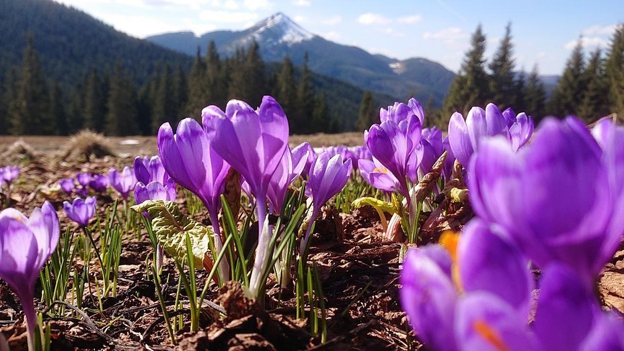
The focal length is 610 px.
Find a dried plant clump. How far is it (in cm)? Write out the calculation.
Location: (87, 146)
Endpoints: (65, 149), (109, 144)
Apparent size = √((109 - 65)² + (149 - 144)²) = 44 px
Actual size ≈ 35.0 cm
Distance from the camera = focal length × actual size / apparent size = 610 × 35.0 / 44 = 485.2 cm
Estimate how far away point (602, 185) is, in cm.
103.4
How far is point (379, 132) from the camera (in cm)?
144.6
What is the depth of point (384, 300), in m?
1.343
